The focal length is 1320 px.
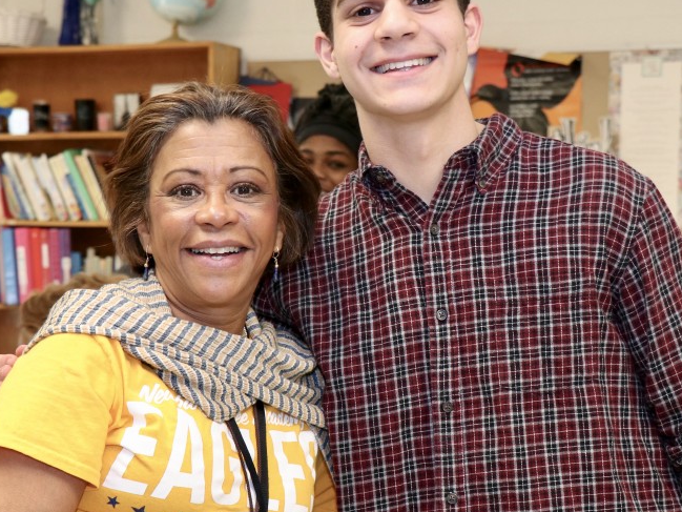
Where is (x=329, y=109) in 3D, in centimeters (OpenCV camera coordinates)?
(-3, -37, 332)

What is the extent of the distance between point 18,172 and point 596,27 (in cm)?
261

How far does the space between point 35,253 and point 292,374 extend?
4581 mm

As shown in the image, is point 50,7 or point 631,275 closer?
point 631,275

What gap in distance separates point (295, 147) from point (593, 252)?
40cm

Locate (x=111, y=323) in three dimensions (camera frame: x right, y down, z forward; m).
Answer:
(-0.25, 0.07, 1.41)

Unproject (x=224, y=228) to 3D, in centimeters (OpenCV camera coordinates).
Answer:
(-13, -3, 152)

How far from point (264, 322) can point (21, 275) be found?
4.54 meters

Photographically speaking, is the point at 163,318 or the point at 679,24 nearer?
the point at 163,318

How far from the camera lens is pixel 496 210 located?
1.54 m

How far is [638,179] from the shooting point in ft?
5.00

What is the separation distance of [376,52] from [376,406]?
0.41 m

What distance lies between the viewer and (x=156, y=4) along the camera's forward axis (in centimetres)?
581

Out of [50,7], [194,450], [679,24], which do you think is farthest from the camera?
[50,7]

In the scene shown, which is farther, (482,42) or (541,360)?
(482,42)

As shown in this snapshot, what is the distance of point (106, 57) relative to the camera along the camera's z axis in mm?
6124

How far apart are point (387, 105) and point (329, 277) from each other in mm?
234

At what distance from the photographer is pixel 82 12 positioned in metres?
6.01

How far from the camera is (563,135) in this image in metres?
5.40

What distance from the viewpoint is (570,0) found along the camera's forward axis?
5441 millimetres

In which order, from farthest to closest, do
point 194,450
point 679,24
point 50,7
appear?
point 50,7, point 679,24, point 194,450

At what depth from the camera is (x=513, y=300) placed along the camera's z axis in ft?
4.94

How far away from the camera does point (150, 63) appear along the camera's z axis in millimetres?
6026
